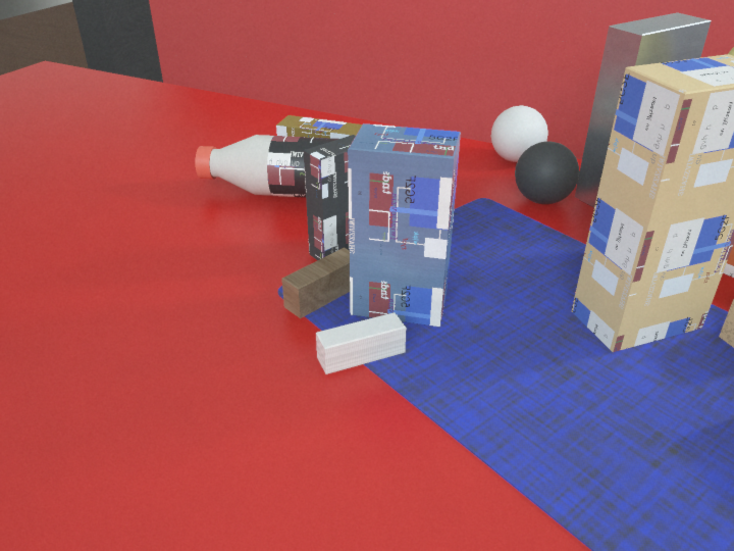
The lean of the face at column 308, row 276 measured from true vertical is 89°.
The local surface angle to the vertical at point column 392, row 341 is 0°.
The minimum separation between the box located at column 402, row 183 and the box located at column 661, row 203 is 4 inches.
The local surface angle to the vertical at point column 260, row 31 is 0°.
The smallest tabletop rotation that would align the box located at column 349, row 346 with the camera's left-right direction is 22°.
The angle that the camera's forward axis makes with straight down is 56°.
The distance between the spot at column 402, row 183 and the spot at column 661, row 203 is 6 inches.
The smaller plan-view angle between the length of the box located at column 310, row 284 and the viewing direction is 46°.
